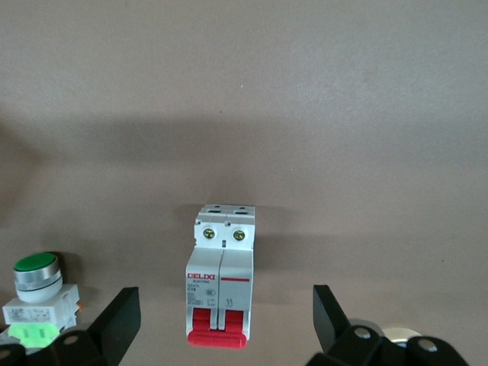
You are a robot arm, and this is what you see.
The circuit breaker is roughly 4 centimeters across.
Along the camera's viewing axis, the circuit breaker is 16 centimeters out.
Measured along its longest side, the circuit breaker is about 9 centimeters.
